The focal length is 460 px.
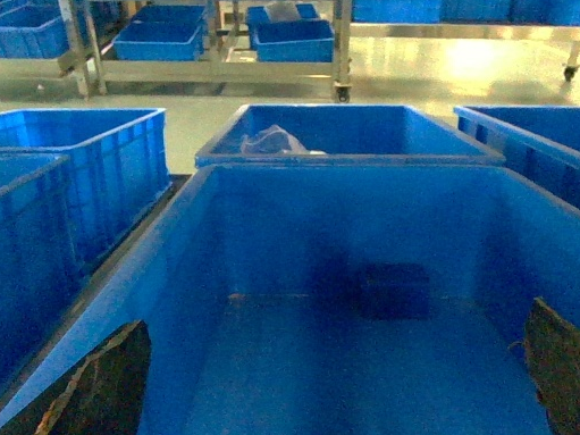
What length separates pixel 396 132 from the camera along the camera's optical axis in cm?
93.0

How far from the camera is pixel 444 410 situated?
1.210 feet

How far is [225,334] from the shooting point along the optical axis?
1.517 feet

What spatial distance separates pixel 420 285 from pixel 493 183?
0.423ft

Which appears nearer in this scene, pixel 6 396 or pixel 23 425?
pixel 23 425

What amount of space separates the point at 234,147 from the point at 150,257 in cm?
42.3

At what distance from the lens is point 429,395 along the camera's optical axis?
384 millimetres

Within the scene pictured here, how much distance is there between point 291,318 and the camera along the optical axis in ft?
1.594

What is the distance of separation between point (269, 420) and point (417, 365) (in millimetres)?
147

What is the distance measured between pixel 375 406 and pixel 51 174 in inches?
15.61

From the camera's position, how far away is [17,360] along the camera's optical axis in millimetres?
420

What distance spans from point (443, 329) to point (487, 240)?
105 mm

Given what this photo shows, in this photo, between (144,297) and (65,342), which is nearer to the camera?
(65,342)

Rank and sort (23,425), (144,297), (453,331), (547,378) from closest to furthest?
(23,425), (547,378), (144,297), (453,331)

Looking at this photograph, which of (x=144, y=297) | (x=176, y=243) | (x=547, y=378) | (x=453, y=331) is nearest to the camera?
(x=547, y=378)

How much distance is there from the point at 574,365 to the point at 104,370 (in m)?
0.084

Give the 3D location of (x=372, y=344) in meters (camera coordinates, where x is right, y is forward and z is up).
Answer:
(0.081, 0.446, -0.125)

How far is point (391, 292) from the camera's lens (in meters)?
0.471

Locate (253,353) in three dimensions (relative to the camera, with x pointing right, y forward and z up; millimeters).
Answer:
(-35, 437, -131)

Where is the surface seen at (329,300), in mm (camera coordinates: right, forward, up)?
(45, 515, -94)

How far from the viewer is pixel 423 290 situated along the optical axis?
46.9 cm

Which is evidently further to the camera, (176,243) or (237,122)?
(237,122)

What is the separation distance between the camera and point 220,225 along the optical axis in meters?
0.492
